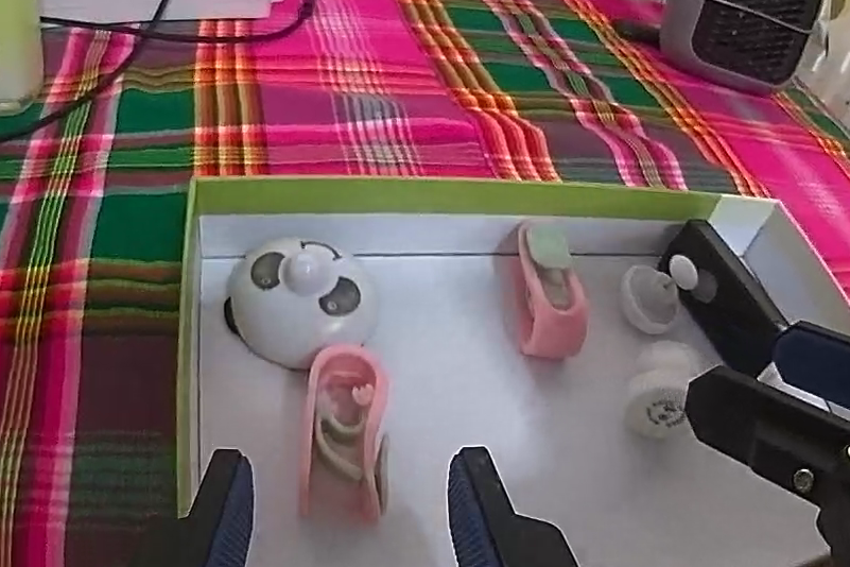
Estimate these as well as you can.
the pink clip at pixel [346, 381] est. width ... 1.9 cm.
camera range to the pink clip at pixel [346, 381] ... 17.7 cm.
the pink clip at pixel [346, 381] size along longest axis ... 4.4 cm.
